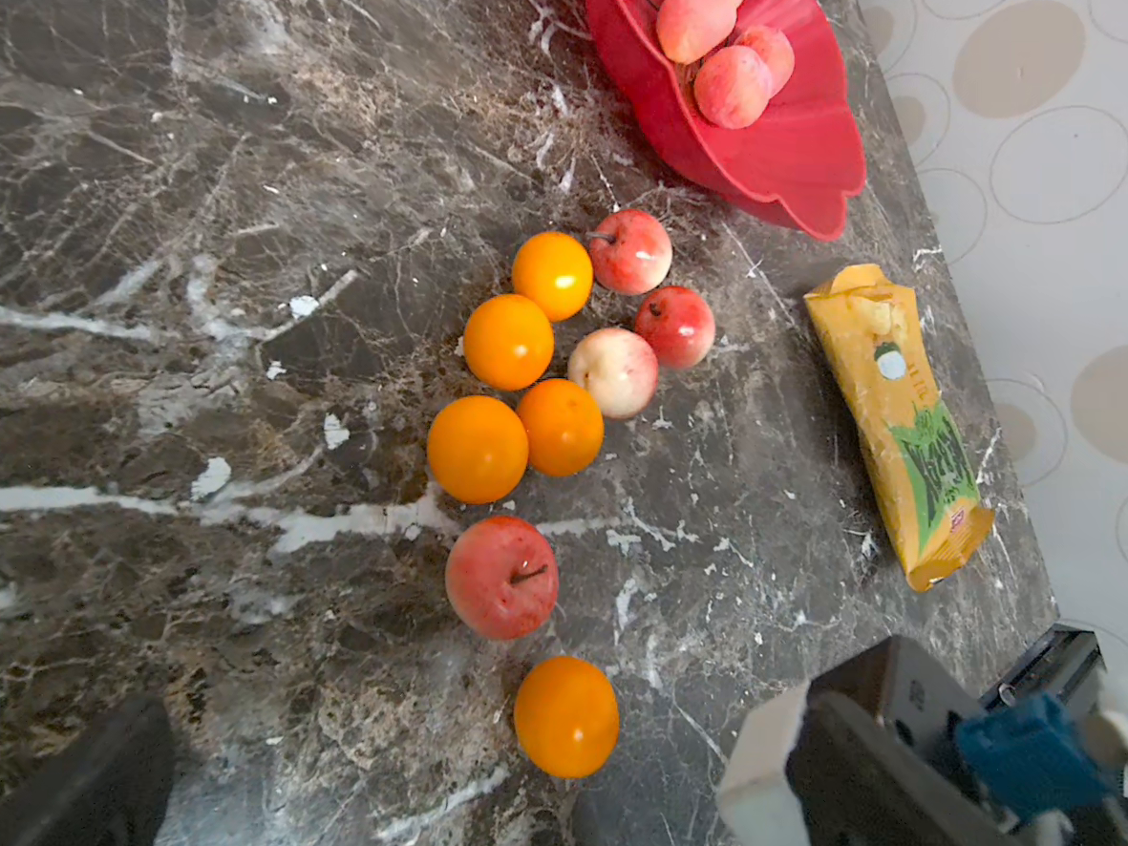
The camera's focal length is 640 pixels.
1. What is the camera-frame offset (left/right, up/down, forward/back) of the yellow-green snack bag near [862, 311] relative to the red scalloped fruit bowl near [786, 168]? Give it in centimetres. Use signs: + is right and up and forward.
[5.8, -8.5, 1.4]
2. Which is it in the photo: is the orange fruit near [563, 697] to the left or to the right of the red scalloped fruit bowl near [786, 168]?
left
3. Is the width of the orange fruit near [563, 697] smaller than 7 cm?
yes
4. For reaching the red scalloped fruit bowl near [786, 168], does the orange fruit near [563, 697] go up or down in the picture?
up
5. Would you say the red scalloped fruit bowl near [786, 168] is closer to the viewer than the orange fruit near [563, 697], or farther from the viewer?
farther
